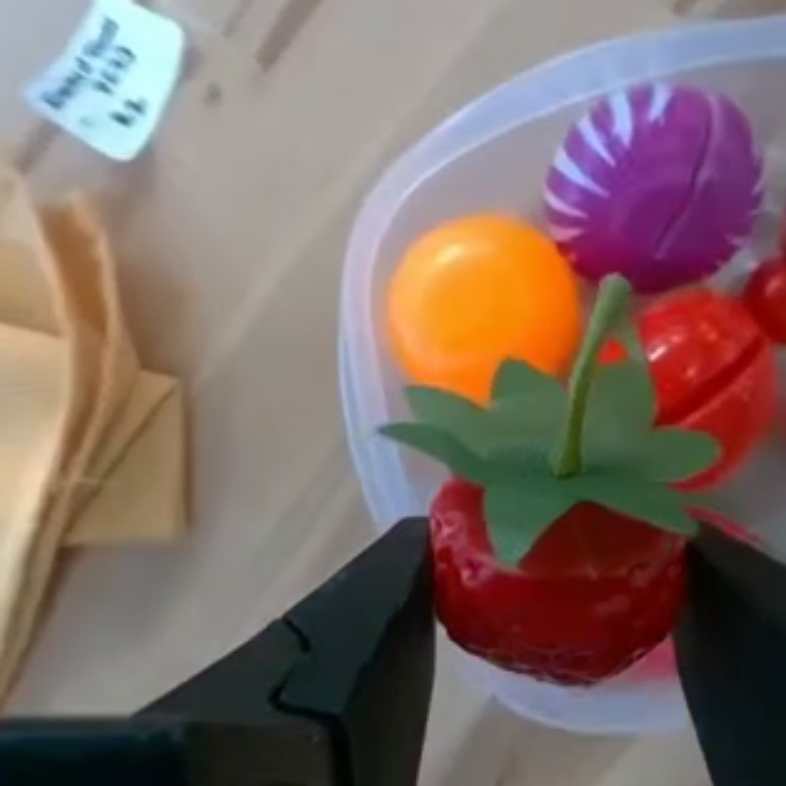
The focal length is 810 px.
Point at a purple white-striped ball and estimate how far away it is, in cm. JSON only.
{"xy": [655, 175], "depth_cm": 19.3}
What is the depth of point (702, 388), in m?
0.189
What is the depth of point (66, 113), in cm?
24.6
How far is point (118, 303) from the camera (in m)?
0.228
